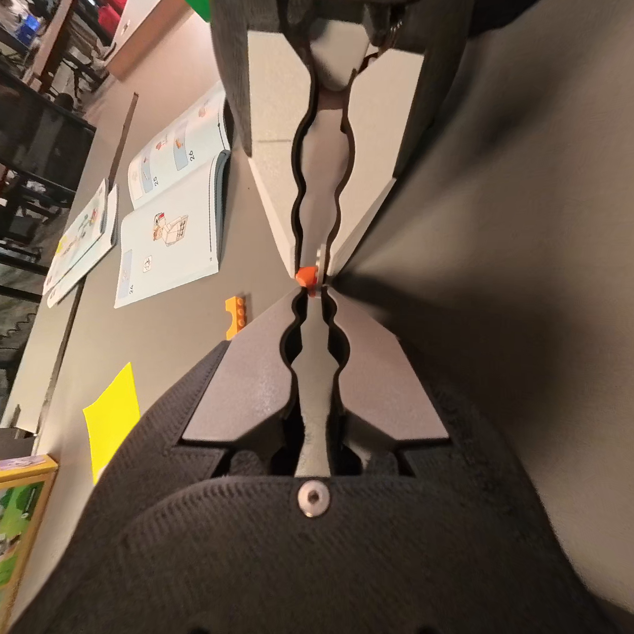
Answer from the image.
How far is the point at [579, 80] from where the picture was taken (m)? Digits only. 0.118
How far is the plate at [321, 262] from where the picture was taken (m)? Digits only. 0.144
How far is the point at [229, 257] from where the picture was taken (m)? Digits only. 0.216
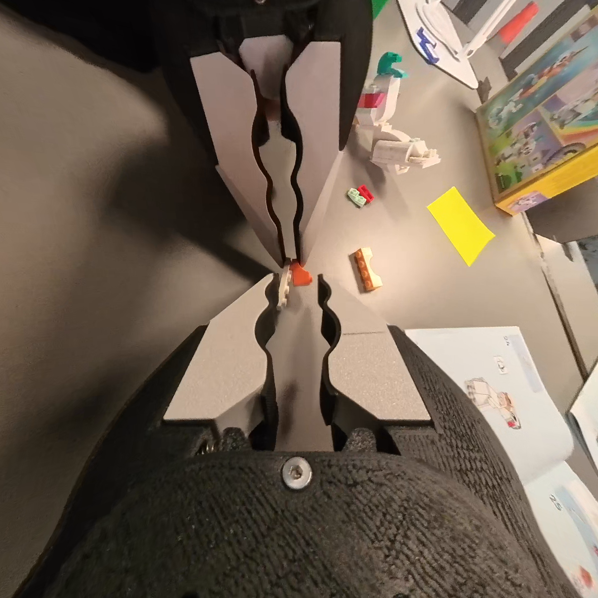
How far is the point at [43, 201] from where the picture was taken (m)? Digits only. 0.117
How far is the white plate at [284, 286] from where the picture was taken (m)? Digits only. 0.144
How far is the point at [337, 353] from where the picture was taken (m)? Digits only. 0.083
